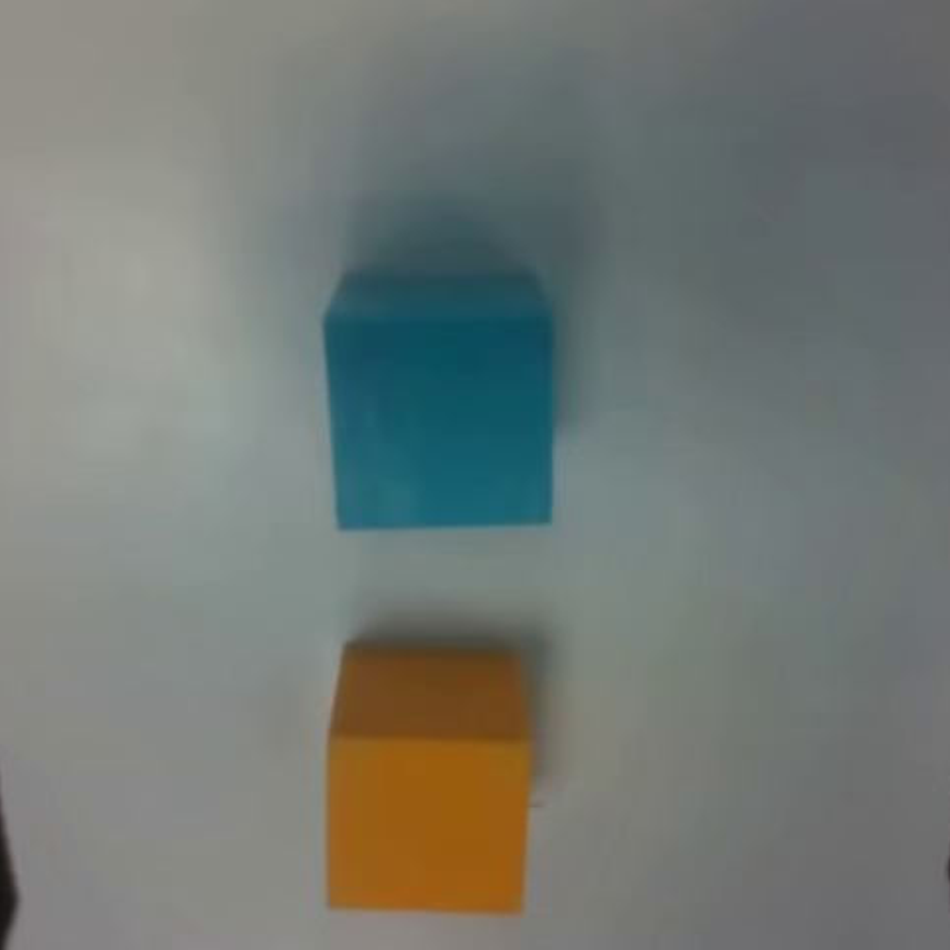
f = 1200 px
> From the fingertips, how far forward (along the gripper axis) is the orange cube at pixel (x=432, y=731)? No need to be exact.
Roughly 0.10 m ahead of the tips.
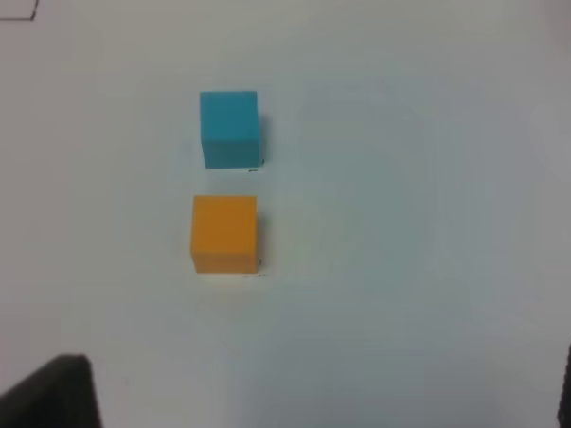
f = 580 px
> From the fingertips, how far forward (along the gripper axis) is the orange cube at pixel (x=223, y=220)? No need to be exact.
Roughly 0.24 m ahead of the tips.
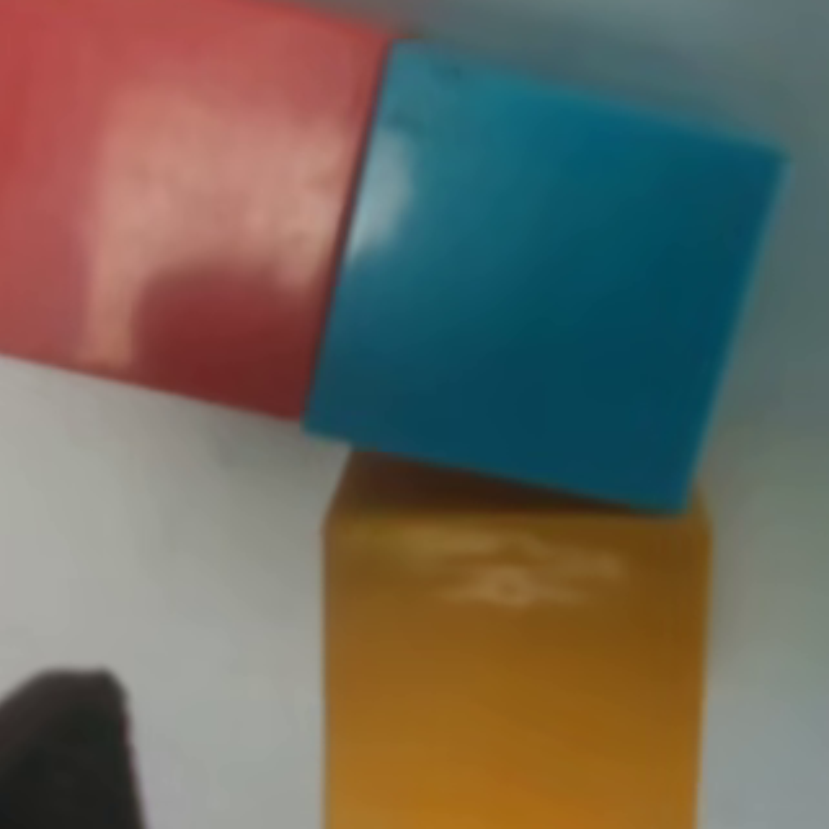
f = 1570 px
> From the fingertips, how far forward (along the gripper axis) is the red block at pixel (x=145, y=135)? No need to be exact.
Roughly 0.05 m ahead of the tips.
